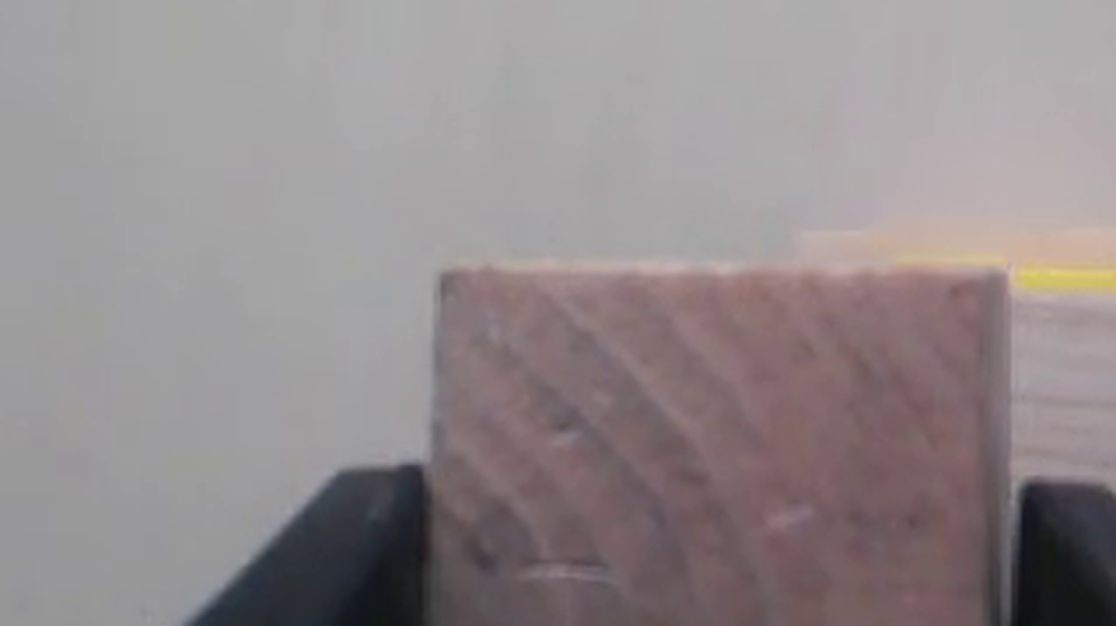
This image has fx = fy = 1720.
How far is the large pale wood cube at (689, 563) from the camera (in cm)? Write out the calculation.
Actual size ≈ 3.6 cm
Edge pixels: (433, 558), (993, 569)
Size in the image = sqrt((993 - 433)^2 + (569 - 558)^2) = 560 px
Depth = focal length * actual size / size in the image = 1720 * 3.6 / 560 = 11.1 cm
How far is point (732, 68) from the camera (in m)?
0.389
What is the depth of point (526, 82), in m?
0.400
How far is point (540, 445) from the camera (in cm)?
11.1
